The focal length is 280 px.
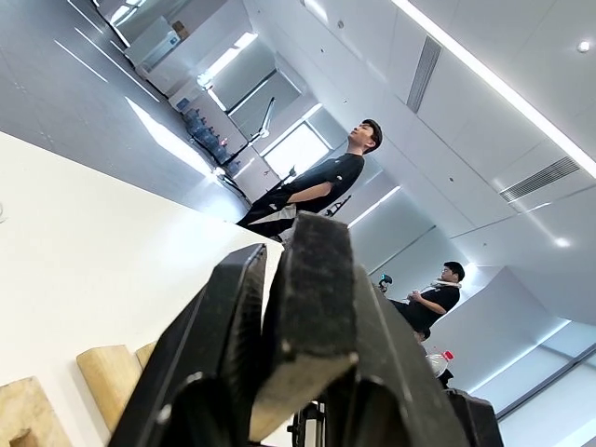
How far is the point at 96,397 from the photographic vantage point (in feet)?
0.767

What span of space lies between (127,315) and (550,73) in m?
2.461

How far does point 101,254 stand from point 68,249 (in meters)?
0.042

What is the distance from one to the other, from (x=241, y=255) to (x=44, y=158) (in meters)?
0.466

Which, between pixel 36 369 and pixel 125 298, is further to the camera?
pixel 125 298

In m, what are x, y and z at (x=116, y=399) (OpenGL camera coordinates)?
(-0.147, -0.131, -0.229)

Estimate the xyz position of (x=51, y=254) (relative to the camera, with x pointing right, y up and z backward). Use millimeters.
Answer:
(-260, -17, -298)

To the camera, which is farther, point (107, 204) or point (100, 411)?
point (107, 204)

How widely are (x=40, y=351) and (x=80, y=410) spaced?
0.058 metres

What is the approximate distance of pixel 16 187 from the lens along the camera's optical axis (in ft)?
1.034

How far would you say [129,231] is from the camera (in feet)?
1.468

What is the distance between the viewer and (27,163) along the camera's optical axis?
13.98 inches

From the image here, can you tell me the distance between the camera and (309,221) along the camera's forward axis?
0.074m

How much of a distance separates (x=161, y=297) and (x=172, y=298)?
2.4cm

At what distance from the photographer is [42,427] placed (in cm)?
17.2

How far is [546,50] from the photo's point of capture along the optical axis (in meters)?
1.629

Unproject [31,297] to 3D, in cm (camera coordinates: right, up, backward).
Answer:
(-23.7, -5.3, -25.0)

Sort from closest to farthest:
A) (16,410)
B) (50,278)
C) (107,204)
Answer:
1. (16,410)
2. (50,278)
3. (107,204)

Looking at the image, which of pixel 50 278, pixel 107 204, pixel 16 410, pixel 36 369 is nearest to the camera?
pixel 16 410

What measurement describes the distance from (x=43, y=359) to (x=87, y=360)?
30 millimetres

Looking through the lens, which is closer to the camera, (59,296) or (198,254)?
(59,296)

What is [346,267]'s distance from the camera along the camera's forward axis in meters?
0.065

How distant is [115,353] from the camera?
25.6 centimetres
